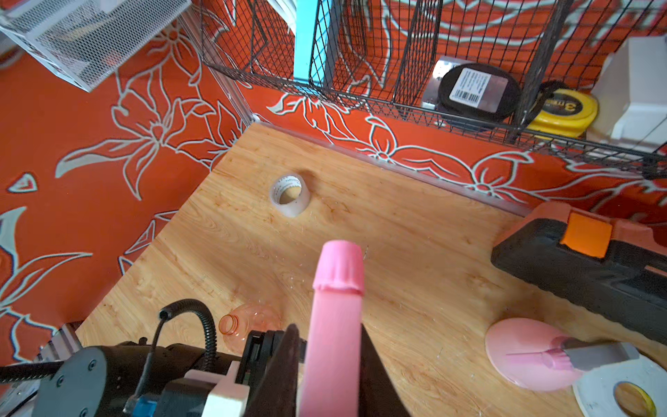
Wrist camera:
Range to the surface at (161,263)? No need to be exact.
About 0.61 metres from the camera.
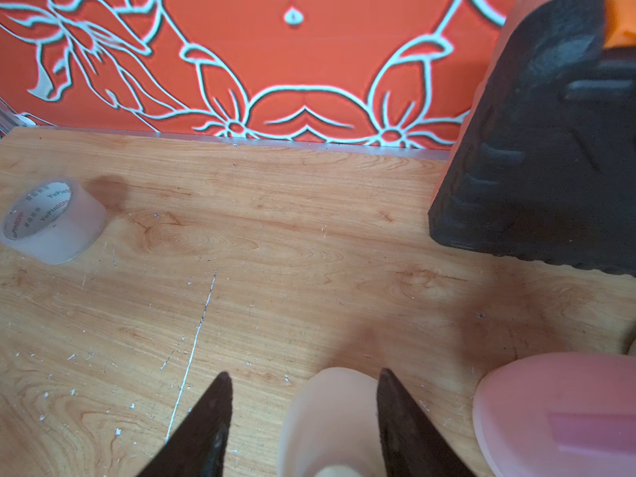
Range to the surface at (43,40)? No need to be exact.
About 0.36 metres from the camera.
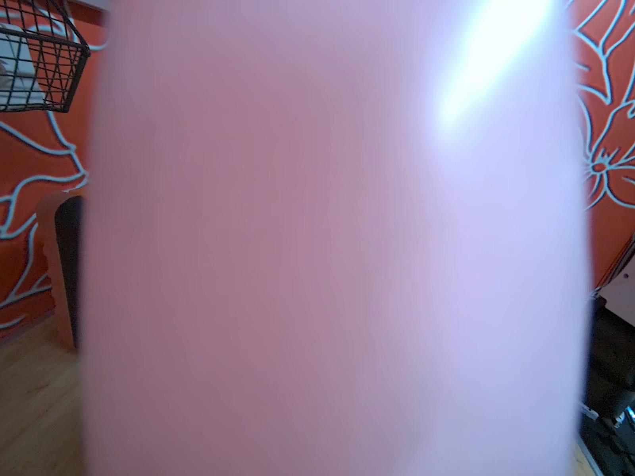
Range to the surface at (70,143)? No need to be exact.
About 0.41 metres from the camera.
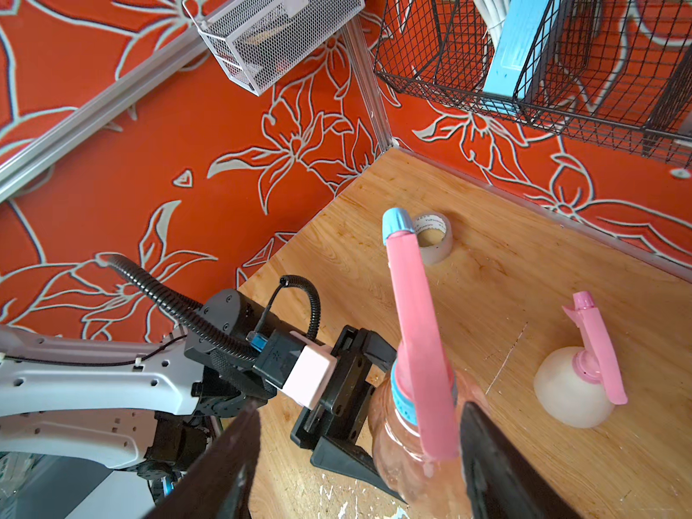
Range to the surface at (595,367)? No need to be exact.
About 0.26 metres from the camera.
